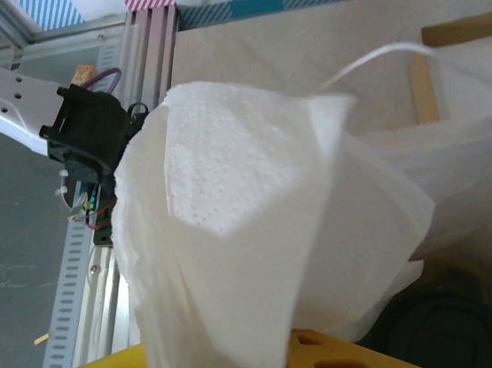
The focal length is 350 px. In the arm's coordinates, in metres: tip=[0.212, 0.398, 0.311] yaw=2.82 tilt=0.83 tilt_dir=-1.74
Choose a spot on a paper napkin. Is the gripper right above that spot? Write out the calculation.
Paper napkin: pixel (246, 212)
Spot straight below the gripper: (238, 344)
Gap right in the picture: about 0.007 m
Gap up in the picture: about 0.022 m
Picture right, in the arm's axes = (cos(yaw), sin(yaw)) = (cos(2.82), sin(2.82)) = (-0.949, 0.316)
Picture up, in the arm's axes = (-sin(yaw), cos(yaw)) = (-0.316, -0.949)
Move = gap right * picture right + gap up * picture up = 0.007 * (-0.949, 0.316) + 0.022 * (-0.316, -0.949) = (-0.014, -0.019) m
New position = tip + move = (0.212, 0.398) + (-0.014, -0.019) = (0.198, 0.379) m
Length of the move = sqrt((-0.014)^2 + (-0.019)^2) = 0.024 m
Lined up (within 0.02 m)? 0.024 >= 0.02, so no
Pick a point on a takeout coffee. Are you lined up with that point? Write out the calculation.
Takeout coffee: pixel (453, 336)
Spot straight below the gripper: (238, 344)
Gap right in the picture: about 0.106 m
Gap up in the picture: about 0.003 m
Picture right, in the arm's axes = (cos(yaw), sin(yaw)) = (cos(2.82), sin(2.82)) = (-0.949, 0.316)
Picture up, in the arm's axes = (-sin(yaw), cos(yaw)) = (-0.316, -0.949)
Move = gap right * picture right + gap up * picture up = 0.106 * (-0.949, 0.316) + 0.003 * (-0.316, -0.949) = (-0.102, 0.031) m
New position = tip + move = (0.212, 0.398) + (-0.102, 0.031) = (0.110, 0.429) m
Length of the move = sqrt((-0.102)^2 + 0.031^2) = 0.107 m
Lined up (within 0.02 m)? 0.107 >= 0.02, so no
